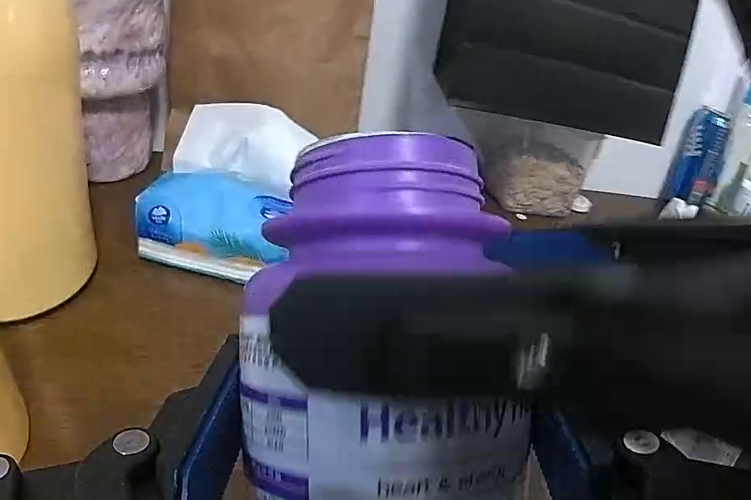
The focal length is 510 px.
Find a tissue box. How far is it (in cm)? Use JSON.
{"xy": [199, 221], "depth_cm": 34.7}
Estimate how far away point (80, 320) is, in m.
0.298
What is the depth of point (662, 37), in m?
0.443
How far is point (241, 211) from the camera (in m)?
0.357
